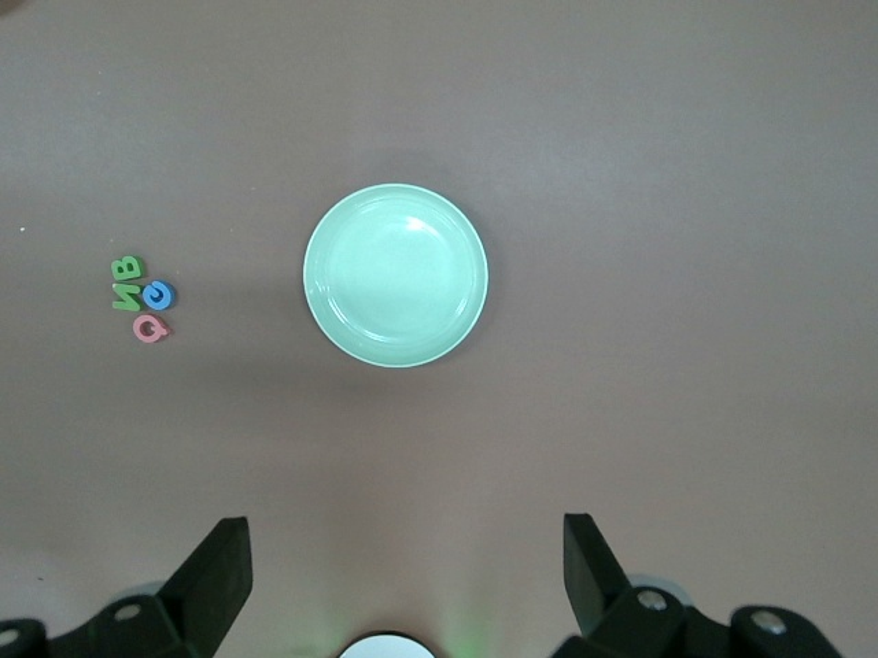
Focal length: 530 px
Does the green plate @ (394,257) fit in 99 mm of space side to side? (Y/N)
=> N.
